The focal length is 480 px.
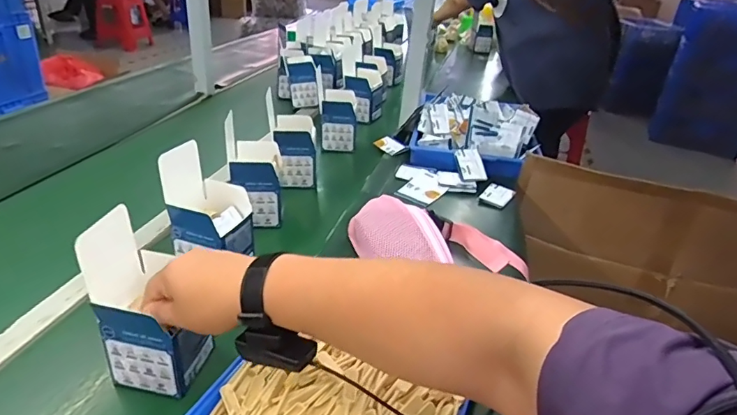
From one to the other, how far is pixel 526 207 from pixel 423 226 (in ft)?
1.337

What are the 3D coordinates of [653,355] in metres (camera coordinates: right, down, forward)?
(0.151, 0.078, 0.253)

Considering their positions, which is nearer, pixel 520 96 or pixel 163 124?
pixel 163 124

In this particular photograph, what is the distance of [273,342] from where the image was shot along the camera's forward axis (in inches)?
16.17

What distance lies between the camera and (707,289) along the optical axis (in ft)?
3.184

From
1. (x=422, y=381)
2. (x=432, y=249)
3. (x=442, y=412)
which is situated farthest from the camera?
(x=432, y=249)

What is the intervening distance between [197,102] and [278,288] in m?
1.065

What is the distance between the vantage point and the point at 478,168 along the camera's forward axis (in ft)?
3.186

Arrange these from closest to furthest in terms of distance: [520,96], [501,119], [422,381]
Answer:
[422,381], [501,119], [520,96]

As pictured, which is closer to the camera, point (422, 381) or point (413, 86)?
point (422, 381)

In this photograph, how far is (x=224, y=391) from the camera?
0.475 metres

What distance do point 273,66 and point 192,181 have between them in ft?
2.617

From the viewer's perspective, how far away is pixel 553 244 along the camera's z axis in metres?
1.048

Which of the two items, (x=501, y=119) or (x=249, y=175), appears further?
(x=501, y=119)

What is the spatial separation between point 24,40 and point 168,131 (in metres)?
1.633

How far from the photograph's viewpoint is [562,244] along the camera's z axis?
3.403ft

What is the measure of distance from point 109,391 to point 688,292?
3.383 ft

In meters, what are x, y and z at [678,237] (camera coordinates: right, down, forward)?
(0.608, 0.059, 0.936)

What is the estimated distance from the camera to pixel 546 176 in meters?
0.965

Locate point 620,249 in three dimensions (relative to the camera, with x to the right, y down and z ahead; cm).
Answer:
(52.3, 8.7, 99.0)

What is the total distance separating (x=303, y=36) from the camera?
1631 mm

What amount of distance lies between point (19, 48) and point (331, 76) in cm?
172.7

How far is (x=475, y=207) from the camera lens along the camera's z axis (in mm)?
920
